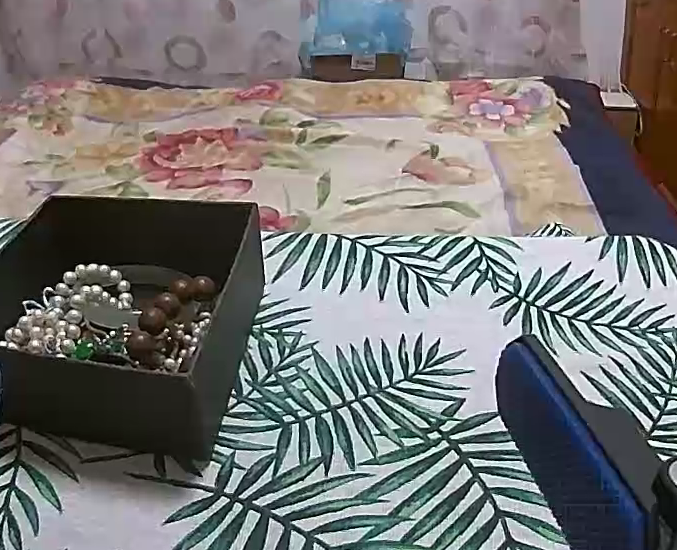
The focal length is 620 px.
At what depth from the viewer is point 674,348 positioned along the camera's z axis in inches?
11.74

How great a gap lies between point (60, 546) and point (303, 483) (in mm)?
104

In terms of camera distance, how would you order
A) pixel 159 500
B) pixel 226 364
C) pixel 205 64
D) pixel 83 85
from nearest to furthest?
pixel 159 500
pixel 226 364
pixel 83 85
pixel 205 64

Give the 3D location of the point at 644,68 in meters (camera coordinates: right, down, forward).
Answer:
(1.075, -0.651, 1.847)

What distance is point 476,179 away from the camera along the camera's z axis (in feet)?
3.513

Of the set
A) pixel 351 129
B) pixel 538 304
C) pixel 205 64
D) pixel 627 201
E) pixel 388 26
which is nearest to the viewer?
pixel 538 304

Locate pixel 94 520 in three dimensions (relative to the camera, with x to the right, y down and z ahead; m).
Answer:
(-0.096, 0.106, 0.228)

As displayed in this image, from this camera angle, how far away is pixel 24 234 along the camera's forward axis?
304 millimetres

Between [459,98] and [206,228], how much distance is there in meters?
1.165

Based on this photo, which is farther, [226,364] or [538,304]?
[538,304]

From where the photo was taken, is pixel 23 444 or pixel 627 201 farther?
pixel 627 201

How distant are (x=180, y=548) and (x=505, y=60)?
81.88 inches

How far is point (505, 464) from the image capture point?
253 mm

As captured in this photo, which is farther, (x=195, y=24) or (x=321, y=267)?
(x=195, y=24)

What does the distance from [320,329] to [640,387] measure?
17.0 cm

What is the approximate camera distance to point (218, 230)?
0.327m

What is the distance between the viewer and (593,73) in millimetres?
2051

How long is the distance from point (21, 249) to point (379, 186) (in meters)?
0.802

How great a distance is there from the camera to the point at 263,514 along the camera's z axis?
23.7cm

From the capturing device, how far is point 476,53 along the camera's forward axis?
201.1cm

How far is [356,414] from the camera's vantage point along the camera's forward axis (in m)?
0.280

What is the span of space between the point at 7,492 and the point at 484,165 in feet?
3.333

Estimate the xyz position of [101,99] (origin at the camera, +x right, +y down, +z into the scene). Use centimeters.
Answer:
(-57.7, -42.2, 138.4)
